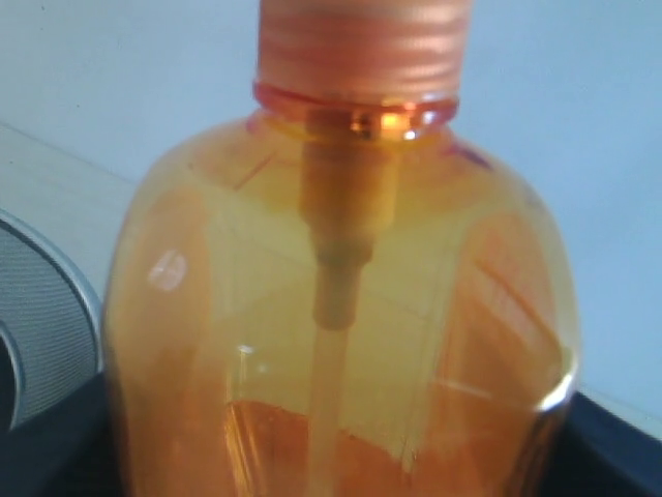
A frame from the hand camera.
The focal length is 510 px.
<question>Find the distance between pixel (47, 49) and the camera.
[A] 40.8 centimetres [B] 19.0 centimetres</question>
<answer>A</answer>
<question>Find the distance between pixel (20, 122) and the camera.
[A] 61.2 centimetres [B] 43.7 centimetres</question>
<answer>B</answer>
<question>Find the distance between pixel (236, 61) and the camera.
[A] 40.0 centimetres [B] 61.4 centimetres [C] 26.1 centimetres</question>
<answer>A</answer>
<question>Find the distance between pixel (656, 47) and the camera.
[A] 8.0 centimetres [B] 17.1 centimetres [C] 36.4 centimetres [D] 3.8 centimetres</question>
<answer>C</answer>
